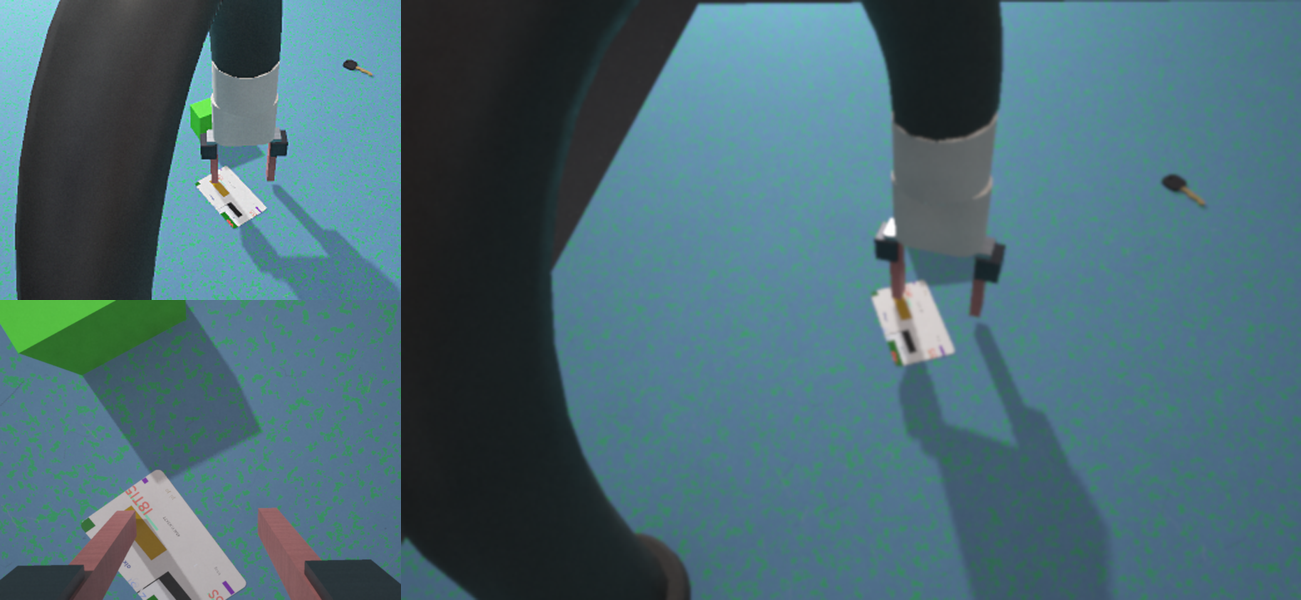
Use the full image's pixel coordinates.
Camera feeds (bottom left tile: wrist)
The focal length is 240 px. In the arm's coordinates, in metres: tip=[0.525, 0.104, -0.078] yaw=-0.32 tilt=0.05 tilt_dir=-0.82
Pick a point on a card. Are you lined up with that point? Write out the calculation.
Card: pixel (168, 545)
Spot straight below the gripper: (196, 515)
Gap right in the image ≈ -0.016 m
Gap up in the image ≈ -0.017 m
Image right, in the arm's axes = (cos(yaw), sin(yaw)) = (cos(-0.32), sin(-0.32)) = (0.949, -0.315)
Image up, in the arm's axes = (-sin(yaw), cos(yaw)) = (0.315, 0.949)
Move = gap right * image right + gap up * image up = -0.016 * (0.949, -0.315) + (-0.017) * (0.315, 0.949) = (-0.021, -0.011) m
Target = tip + move = (0.525, 0.104) + (-0.021, -0.011) = (0.504, 0.093) m
Length of the move = sqrt((-0.021)^2 + (-0.011)^2) = 0.024 m
Lined up (within 0.02 m)? 0.024 >= 0.02, so no
